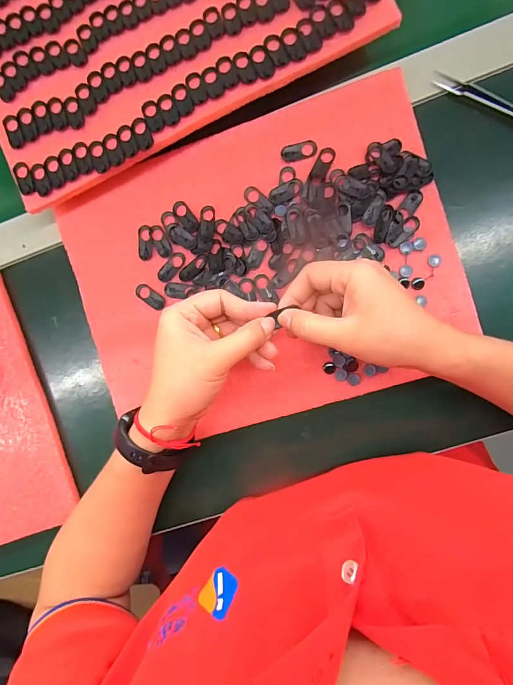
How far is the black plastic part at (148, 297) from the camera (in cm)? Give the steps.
Edge pixels: (136, 286), (164, 308)
Actual size ≈ 3.3 cm
Apparent size = √((164 - 136)² + (308 - 286)²) = 36 px
Focal length ≈ 370 px
Depth = focal length × actual size / apparent size = 370 × 3.3 / 36 = 33.9 cm
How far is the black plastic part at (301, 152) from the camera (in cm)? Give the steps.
Edge pixels: (280, 156), (317, 146)
Actual size ≈ 3.4 cm
Apparent size = √((317 - 280)² + (156 - 146)²) = 38 px
Depth = focal length × actual size / apparent size = 370 × 3.4 / 38 = 33.1 cm
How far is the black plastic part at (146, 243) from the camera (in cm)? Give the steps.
Edge pixels: (145, 225), (146, 260)
Actual size ≈ 3.3 cm
Apparent size = √((146 - 145)² + (260 - 225)²) = 35 px
Depth = focal length × actual size / apparent size = 370 × 3.3 / 35 = 34.9 cm
